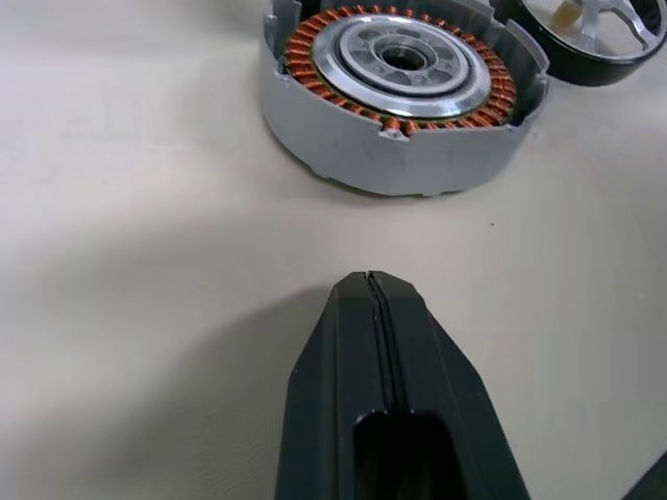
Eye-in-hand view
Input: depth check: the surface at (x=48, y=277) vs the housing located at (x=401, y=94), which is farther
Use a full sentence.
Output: Ranking the surface at (x=48, y=277) and the housing located at (x=401, y=94) by depth, the farther comes out as the housing located at (x=401, y=94).
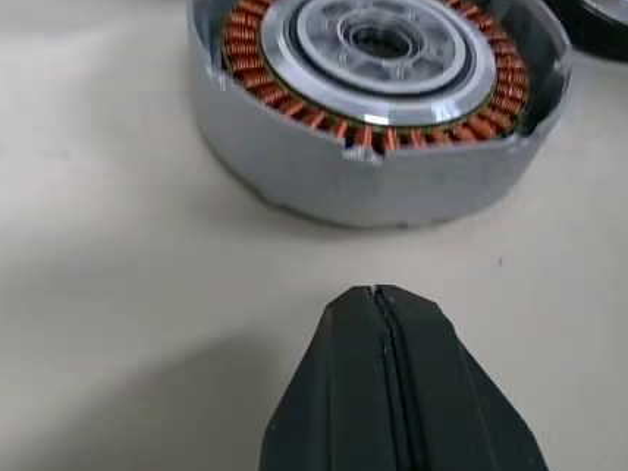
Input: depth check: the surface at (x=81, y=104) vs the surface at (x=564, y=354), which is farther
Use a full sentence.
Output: Ranking the surface at (x=81, y=104) and the surface at (x=564, y=354) by depth, the farther comes out as the surface at (x=81, y=104).
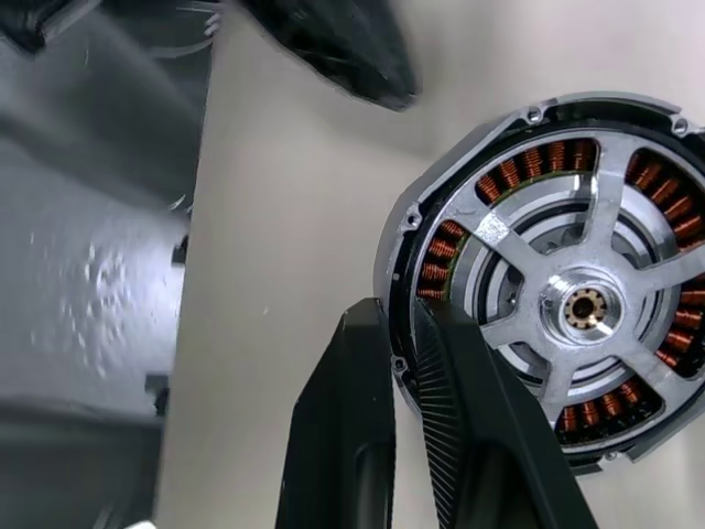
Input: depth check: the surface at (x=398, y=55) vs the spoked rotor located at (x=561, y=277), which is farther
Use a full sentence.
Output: Ranking the surface at (x=398, y=55) and the spoked rotor located at (x=561, y=277) by depth, the farther comes out as the surface at (x=398, y=55).
